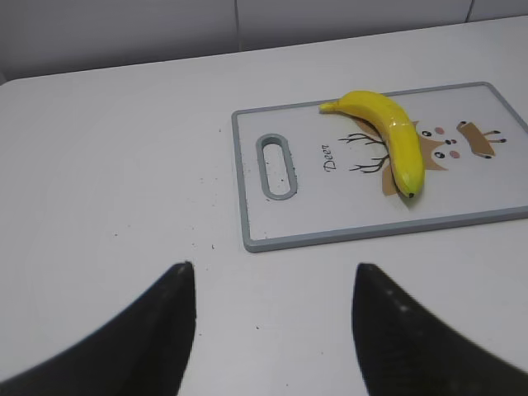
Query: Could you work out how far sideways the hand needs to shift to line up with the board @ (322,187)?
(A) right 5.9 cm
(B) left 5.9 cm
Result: (A)
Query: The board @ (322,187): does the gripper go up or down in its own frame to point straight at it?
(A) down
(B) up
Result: (A)
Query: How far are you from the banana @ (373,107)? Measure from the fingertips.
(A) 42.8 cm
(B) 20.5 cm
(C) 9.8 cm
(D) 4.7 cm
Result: (A)
